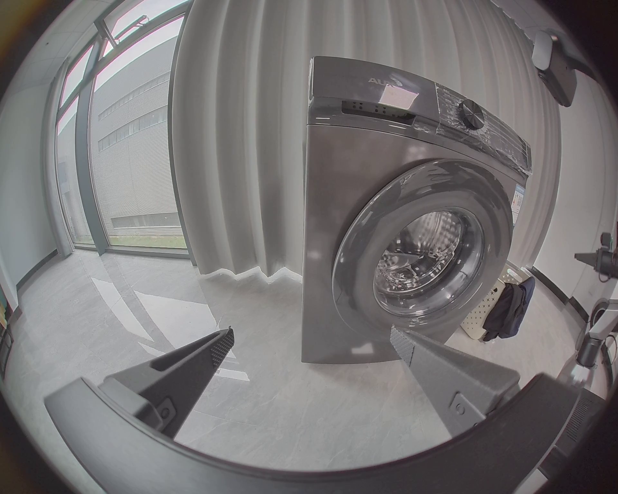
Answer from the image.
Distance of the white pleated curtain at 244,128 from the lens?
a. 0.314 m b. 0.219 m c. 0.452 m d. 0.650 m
d
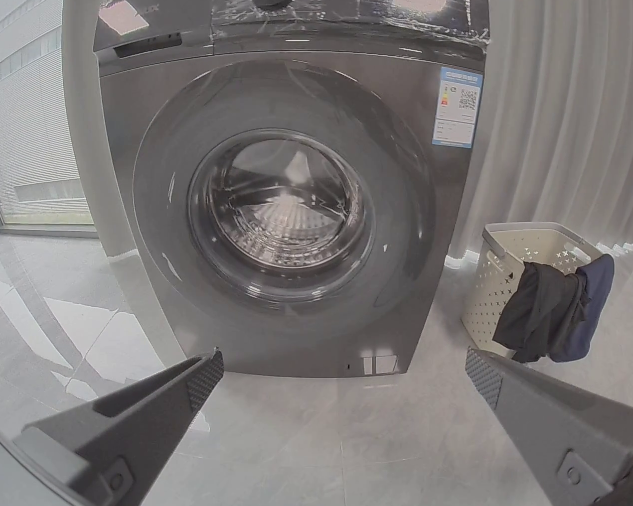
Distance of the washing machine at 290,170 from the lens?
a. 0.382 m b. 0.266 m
a
